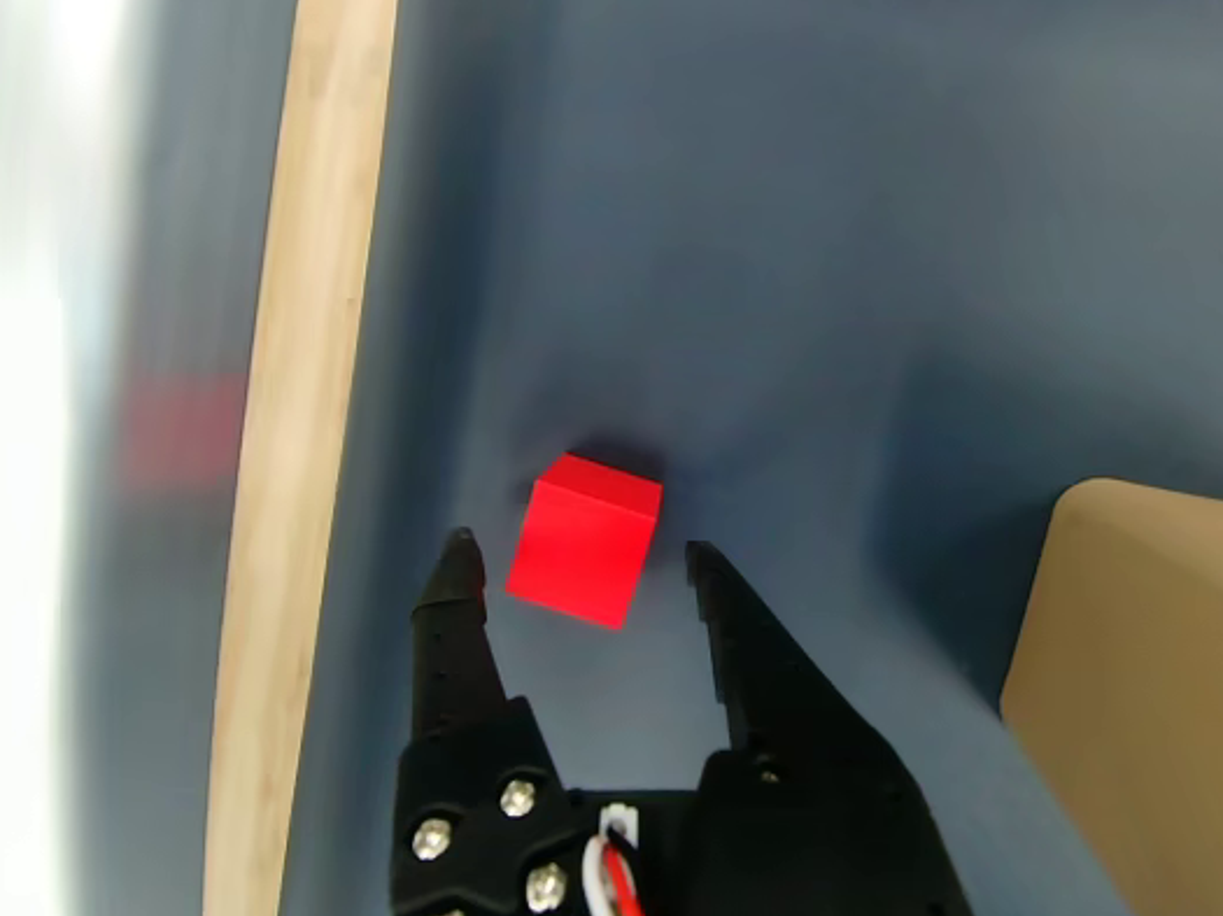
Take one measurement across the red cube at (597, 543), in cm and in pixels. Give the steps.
Physical size ≈ 2.9 cm
Endpoints: (525, 521), (645, 558)
Size in pixels = √((645 - 525)² + (558 - 521)²) = 126 px
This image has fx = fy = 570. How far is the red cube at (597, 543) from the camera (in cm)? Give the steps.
Distance from the camera = focal length × physical size / size in pixels = 570 × 2.9 / 126 = 13.1 cm
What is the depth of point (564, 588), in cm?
13.4
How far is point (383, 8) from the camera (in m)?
0.142
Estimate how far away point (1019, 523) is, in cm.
15.1
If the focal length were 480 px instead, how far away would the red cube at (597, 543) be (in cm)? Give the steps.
Distance from the camera = focal length × physical size / size in pixels = 480 × 2.9 / 126 = 11.0 cm
